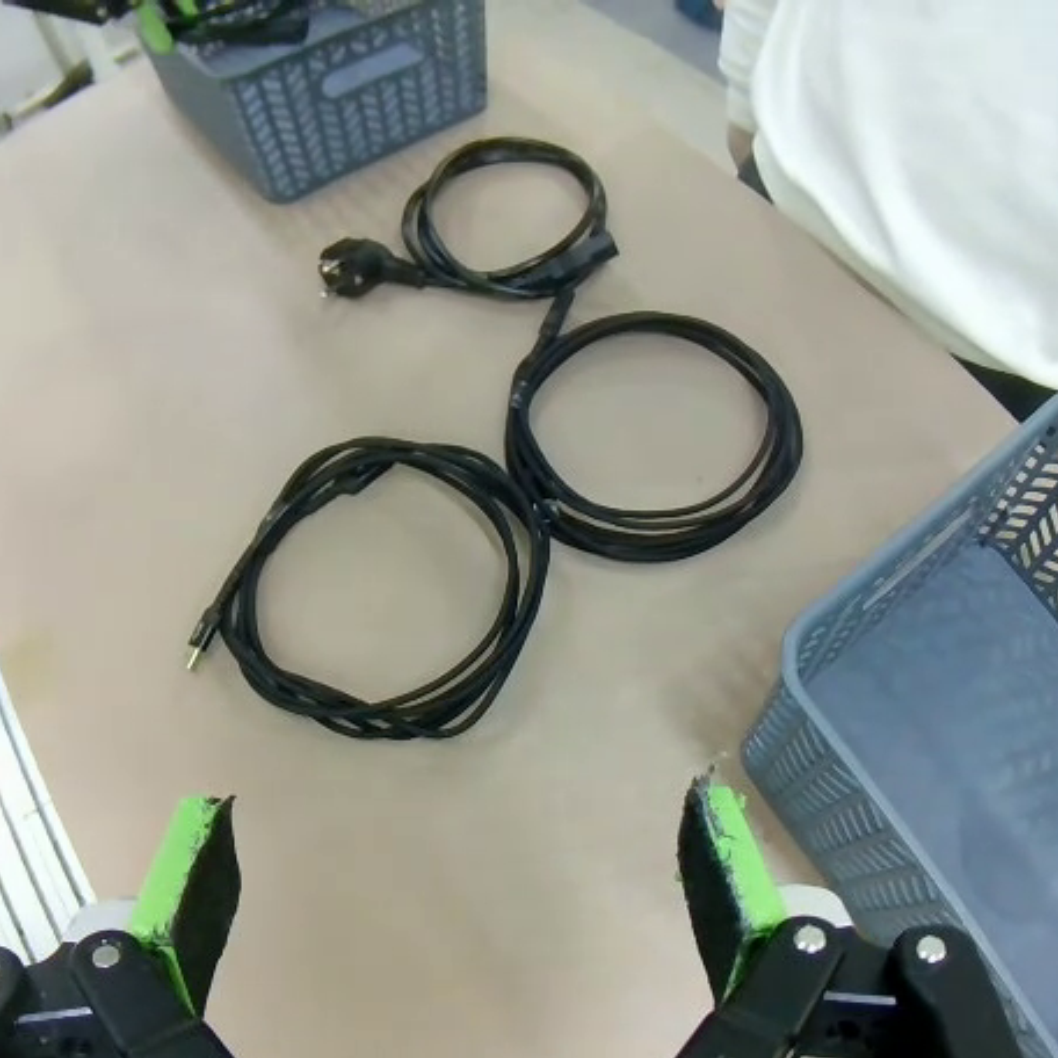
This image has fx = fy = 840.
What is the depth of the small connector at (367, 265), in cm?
55.0
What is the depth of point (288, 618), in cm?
43.8
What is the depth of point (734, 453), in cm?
45.4
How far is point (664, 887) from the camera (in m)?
0.362
